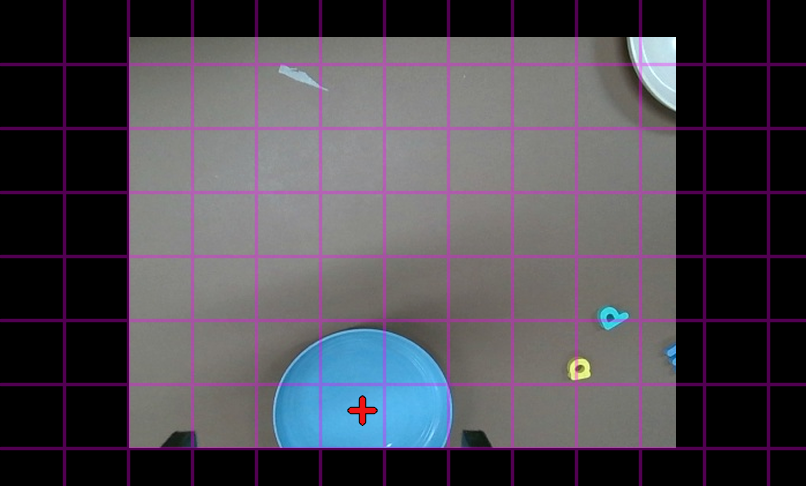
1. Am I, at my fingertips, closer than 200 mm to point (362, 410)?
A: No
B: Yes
A
